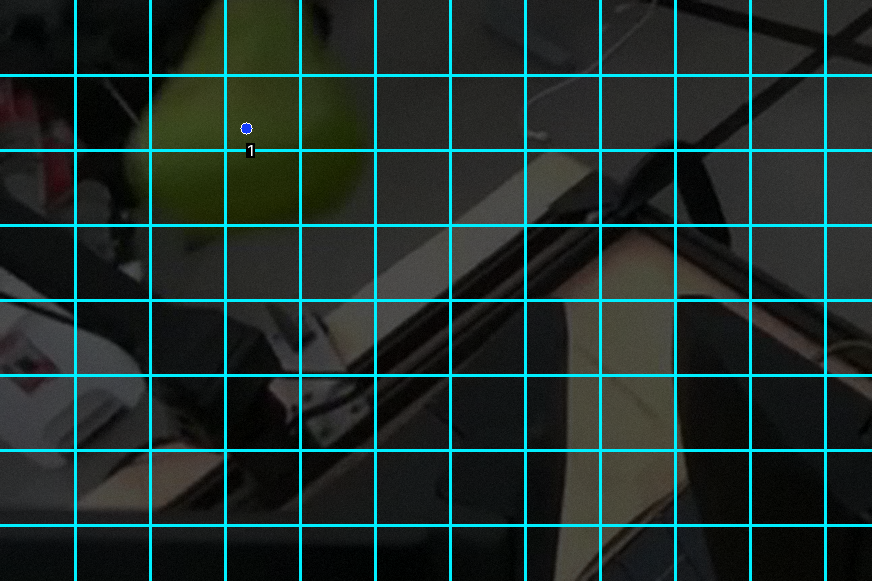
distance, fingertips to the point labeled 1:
19.8 centimetres.
